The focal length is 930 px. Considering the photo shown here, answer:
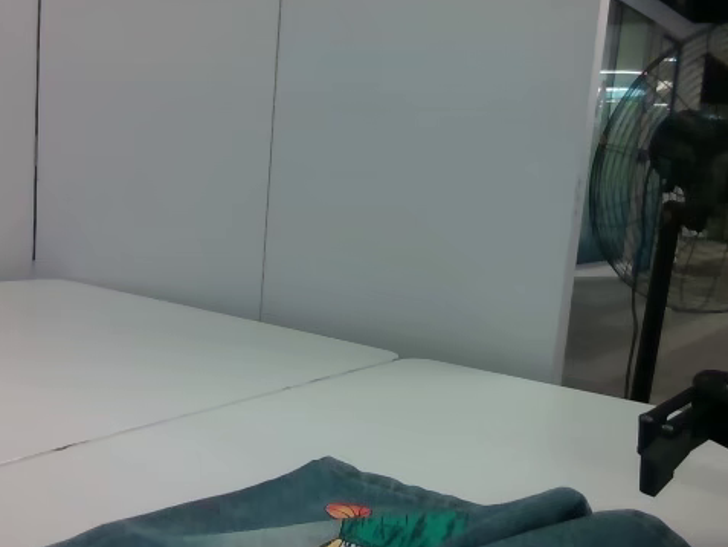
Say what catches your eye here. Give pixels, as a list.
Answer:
- standing fan (704, 164)

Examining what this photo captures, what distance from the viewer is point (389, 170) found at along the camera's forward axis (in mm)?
1095

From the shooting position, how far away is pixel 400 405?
2.737 ft

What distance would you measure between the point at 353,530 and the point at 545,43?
654mm

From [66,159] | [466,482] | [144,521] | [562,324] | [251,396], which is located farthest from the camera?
[66,159]

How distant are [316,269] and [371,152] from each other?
16.2 centimetres

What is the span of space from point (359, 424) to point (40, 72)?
823 mm

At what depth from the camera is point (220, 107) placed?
1.197 m

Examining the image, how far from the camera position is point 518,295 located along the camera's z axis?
1.034 metres

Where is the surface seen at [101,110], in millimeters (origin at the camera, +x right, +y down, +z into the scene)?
(-362, -224, 1280)

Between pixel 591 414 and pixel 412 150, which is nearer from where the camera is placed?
pixel 591 414

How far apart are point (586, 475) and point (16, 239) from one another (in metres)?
0.931

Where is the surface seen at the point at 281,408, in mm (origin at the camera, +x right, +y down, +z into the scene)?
(-71, 117, 797)

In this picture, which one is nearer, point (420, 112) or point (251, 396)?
point (251, 396)

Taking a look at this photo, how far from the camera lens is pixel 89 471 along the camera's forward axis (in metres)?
0.607

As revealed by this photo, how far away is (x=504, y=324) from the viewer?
1.044 meters

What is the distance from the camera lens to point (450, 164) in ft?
3.470

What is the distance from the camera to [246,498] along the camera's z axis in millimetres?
544
